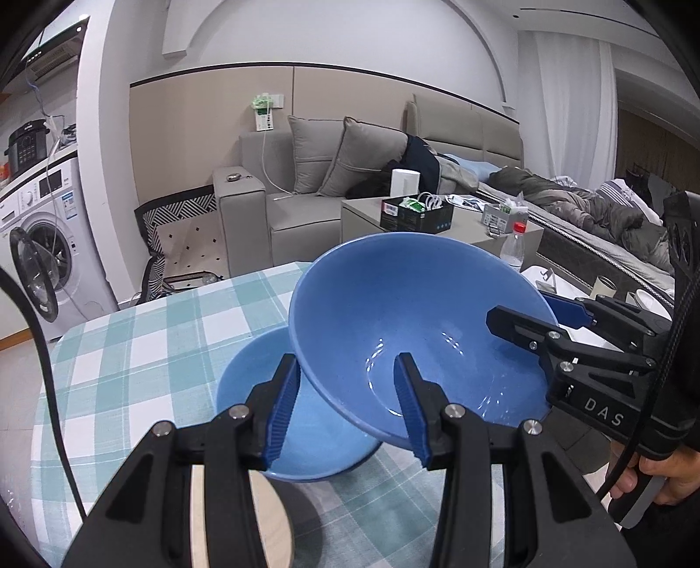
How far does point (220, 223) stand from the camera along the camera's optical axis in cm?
90.9

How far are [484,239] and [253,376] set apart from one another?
687 millimetres

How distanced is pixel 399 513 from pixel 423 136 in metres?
2.177

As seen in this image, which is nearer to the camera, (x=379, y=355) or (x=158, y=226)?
(x=379, y=355)

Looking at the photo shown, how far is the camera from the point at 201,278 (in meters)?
1.345

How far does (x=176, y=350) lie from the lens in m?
0.367

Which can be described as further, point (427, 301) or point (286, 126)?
point (286, 126)

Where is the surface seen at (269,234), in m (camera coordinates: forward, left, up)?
(1.035, 0.317, 0.225)

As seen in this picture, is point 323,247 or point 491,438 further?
point 323,247

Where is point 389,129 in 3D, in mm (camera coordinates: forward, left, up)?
(1249, -223, 863)

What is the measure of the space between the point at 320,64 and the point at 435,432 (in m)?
1.966

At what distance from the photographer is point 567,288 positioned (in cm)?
75.7

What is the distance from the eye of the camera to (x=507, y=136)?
2.264 meters

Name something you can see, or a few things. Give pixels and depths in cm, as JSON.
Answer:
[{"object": "large blue bowl", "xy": [416, 315], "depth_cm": 21.4}, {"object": "checked tablecloth", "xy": [153, 341], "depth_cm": 37.5}]

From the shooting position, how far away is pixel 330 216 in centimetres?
115.7

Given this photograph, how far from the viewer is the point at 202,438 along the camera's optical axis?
0.223 feet

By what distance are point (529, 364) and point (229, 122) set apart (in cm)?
176.2

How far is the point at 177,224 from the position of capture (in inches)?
56.75
